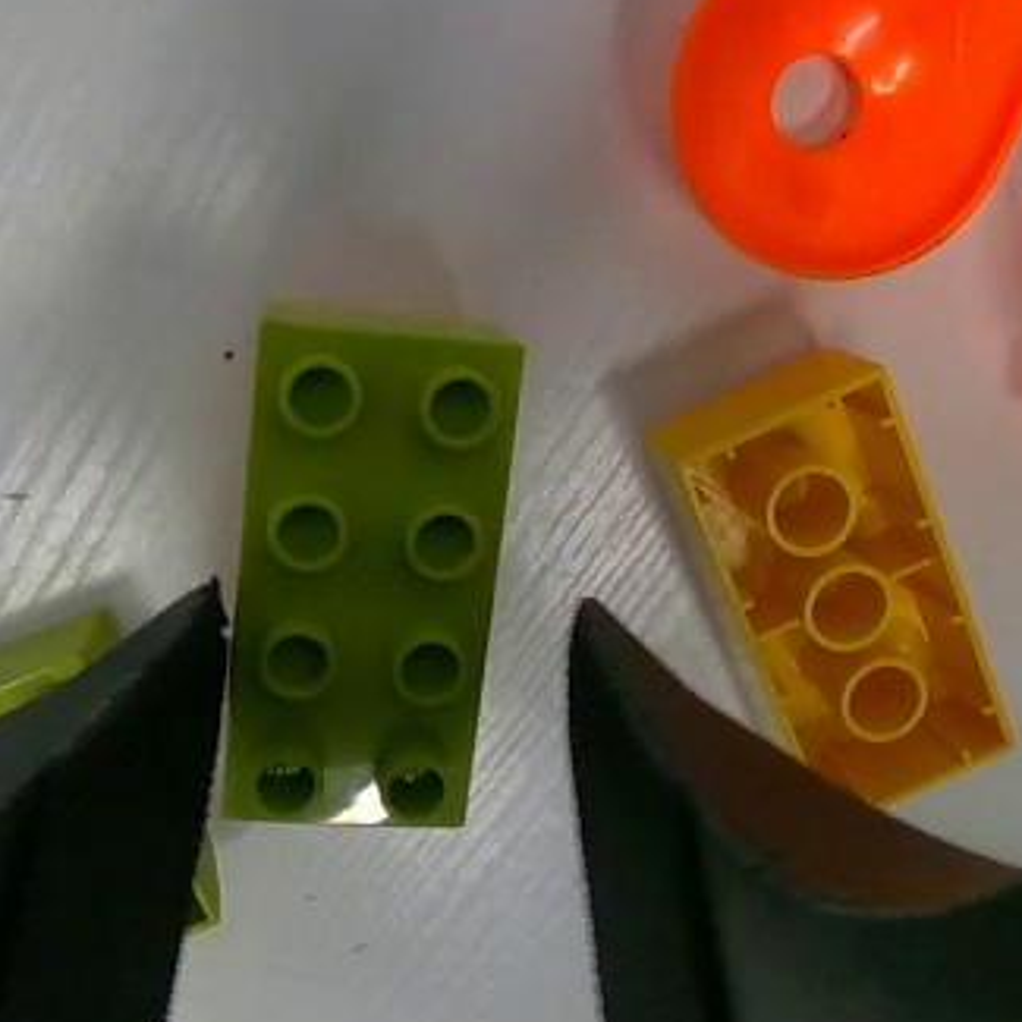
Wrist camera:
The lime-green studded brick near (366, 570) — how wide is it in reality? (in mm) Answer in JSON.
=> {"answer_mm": 30}
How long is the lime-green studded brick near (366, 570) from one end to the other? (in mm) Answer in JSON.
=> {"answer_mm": 62}
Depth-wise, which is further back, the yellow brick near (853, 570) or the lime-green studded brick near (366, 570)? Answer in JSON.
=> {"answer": "yellow brick"}
